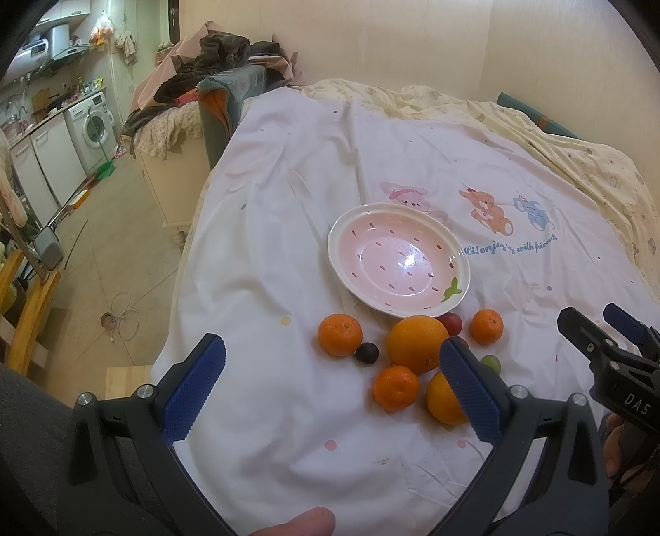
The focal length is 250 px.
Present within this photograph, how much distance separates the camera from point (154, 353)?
67.7cm

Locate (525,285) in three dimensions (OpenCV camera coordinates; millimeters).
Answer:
(313, 33, 323)

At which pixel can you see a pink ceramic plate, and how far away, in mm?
(460,275), 314 mm

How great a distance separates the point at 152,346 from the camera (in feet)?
2.271

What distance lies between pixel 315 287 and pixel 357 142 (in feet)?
1.188

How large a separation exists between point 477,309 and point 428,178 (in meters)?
0.310

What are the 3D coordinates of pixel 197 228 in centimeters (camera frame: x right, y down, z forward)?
(-21.1, -5.7, 35.9)

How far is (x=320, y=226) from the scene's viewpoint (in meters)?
0.357

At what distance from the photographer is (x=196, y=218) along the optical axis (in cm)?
38.4

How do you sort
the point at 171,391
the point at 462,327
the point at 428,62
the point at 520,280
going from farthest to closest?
the point at 428,62 → the point at 520,280 → the point at 462,327 → the point at 171,391

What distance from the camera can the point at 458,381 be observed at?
8.3cm

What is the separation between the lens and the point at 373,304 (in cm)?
26.9

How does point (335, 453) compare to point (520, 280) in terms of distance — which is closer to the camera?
point (335, 453)

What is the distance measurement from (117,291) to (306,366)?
1.089 m

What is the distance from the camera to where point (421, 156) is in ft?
1.809

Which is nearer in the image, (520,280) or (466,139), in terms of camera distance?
(520,280)

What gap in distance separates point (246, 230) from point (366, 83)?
153.8 centimetres

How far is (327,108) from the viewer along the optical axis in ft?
2.269
